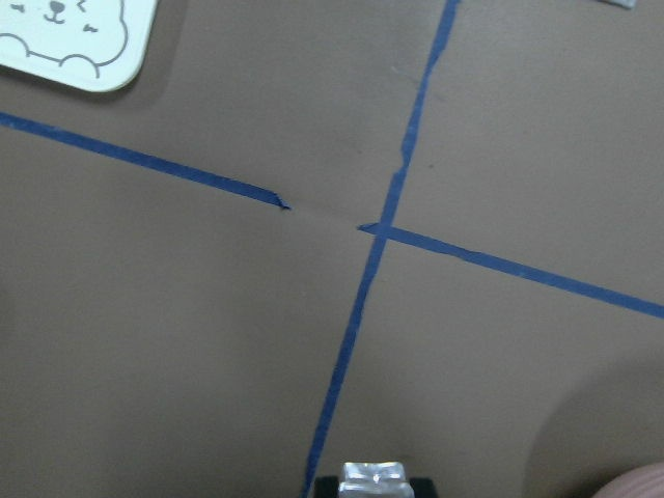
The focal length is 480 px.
The distance from the camera to the point at (424, 112) is 35.8 centimetres.
The camera sees the point at (265, 423) at a depth of 38.3 centimetres.
The depth at the point at (522, 95) is 35.5 centimetres.
The point at (188, 219) is at a depth of 36.8 centimetres.
The camera sees the point at (419, 33) at a depth of 35.2 centimetres.
Looking through the camera, the point at (576, 195) is about 36.2 centimetres away.
A string stretched from the point at (254, 283) to the point at (424, 112) would measure 18.3 centimetres.
The point at (254, 283) lies at roughly 37.3 centimetres from the camera.
